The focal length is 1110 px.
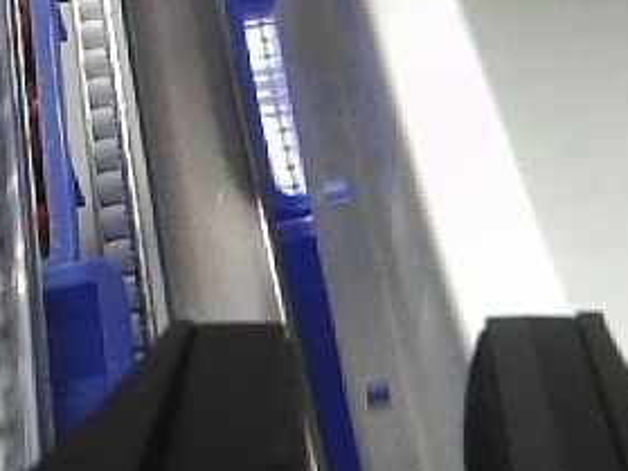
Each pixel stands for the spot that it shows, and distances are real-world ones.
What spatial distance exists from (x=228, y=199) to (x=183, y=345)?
27.6 cm

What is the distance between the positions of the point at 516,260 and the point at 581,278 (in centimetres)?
25.0

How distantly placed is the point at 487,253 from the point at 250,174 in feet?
0.805

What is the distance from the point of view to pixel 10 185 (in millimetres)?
419

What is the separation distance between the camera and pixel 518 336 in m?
0.110

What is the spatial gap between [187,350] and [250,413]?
0.038 feet

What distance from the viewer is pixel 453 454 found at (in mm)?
192

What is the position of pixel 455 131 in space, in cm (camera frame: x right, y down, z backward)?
(2.1, -1.6, -16.7)

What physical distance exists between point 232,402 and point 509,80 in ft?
1.138

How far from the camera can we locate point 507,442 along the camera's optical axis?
9.7 centimetres

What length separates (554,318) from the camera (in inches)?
4.43

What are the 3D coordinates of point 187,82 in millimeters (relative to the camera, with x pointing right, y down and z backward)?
(-46, -56, -405)

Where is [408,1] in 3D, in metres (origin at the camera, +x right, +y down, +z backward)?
(0.015, -0.038, -0.179)

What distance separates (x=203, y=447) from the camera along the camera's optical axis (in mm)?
96

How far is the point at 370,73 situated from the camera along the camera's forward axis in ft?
0.610

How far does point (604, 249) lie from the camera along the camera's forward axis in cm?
40.2

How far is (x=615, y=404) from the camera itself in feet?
0.330
